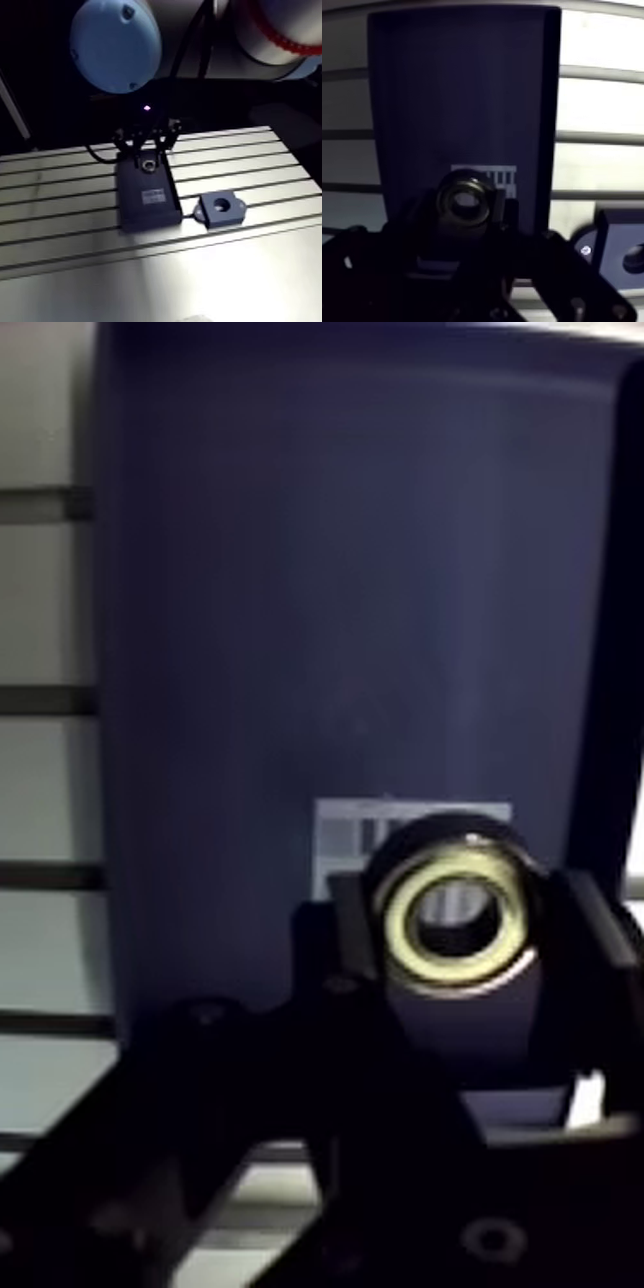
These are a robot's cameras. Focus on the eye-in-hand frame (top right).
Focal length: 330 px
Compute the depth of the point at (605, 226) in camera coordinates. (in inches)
9.7 inches
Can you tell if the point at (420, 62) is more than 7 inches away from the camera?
Yes
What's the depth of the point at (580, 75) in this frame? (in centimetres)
22.6 centimetres
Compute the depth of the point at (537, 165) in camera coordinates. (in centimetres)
24.6 centimetres
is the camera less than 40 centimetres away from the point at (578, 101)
Yes
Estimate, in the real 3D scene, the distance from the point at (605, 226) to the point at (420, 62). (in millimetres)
190 millimetres
